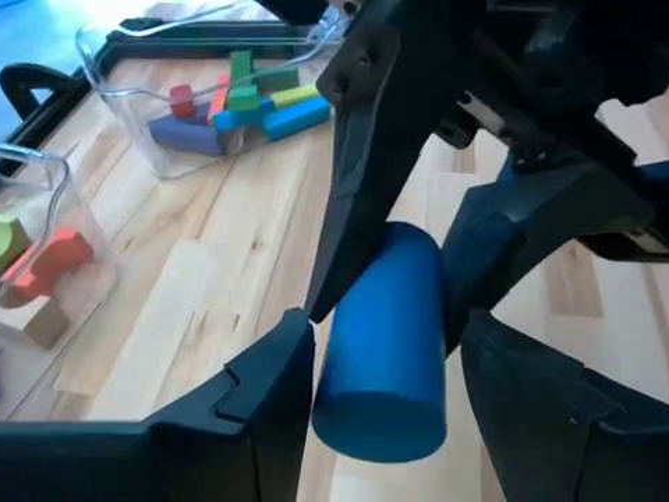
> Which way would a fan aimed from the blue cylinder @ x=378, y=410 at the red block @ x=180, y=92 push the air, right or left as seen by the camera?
left
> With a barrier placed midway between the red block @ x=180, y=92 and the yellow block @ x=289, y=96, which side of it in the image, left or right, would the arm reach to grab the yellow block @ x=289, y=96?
right
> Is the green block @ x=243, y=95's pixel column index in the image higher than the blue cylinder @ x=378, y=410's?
no
